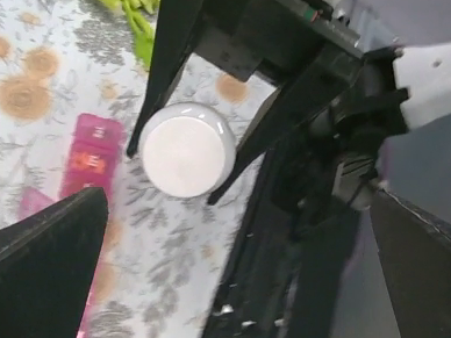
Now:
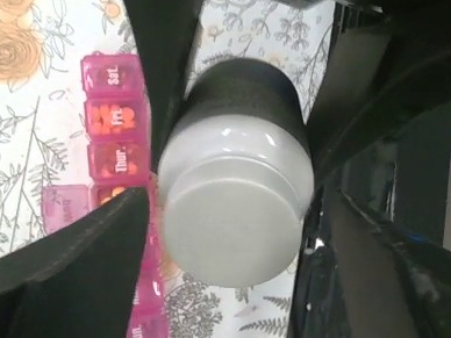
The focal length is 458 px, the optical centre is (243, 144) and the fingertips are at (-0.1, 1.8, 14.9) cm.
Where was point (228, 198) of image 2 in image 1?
[190, 134]
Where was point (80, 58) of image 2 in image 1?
[78, 114]
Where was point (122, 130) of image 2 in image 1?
[93, 173]
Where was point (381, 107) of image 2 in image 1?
[280, 112]
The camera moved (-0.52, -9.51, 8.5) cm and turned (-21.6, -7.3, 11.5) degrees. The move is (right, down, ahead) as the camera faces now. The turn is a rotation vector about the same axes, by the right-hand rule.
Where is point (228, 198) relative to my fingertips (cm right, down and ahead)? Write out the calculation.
In image 1: (190, 134)
Lens distortion: small
Without the rotation = (190, 134) rotated by (21.6, 7.3, -11.5) degrees = (228, -41)
Parallax in y = -41 - 198 = -239 px
Pixels from centre = -41 - 144 = -185 px
Depth = (focal length · move down - pixels from centre · move ahead) / parallax = (458 · (-9.51) - (-185) · 8.5) / (-239) = (-4355.58 - (-1572.5)) / (-239) = -2783.08 / (-239) = 11.6 cm
Right of the camera = (x - centre x) · depth / focal length = (228 - 243) · 11.6 / 458 = -0.4 cm
Down from the camera = (y - centre y) · depth / focal length = (198 - 144) · 11.6 / 458 = 1.4 cm
From the fingertips = (right, down, depth) - fingertips = (-0.4, 1.4, 11.6) - (-0.1, 1.8, 14.9) = (-0.3, -0.4, -3.3) cm
Would the fingertips close on that exact spot? no
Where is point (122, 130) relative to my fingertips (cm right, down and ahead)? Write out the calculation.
In image 1: (93, 173)
Lens distortion: small
Without the rotation = (93, 173) rotated by (21.6, 7.3, -11.5) degrees = (143, 23)
Parallax in y = 23 - 130 = -107 px
Pixels from centre = 23 - 144 = -121 px
Depth = (focal length · move down - pixels from centre · move ahead) / parallax = (458 · (-9.51) - (-121) · 8.5) / (-107) = (-4355.58 - (-1028.5)) / (-107) = -3327.08 / (-107) = 31.1 cm
Right of the camera = (x - centre x) · depth / focal length = (122 - 243) · 31.1 / 458 = -8.2 cm
Down from the camera = (y - centre y) · depth / focal length = (130 - 144) · 31.1 / 458 = -1.0 cm
From the fingertips = (right, down, depth) - fingertips = (-8.2, -1.0, 31.1) - (-0.1, 1.8, 14.9) = (-8.1, -2.8, 16.2) cm
Would the fingertips close on that exact spot? no
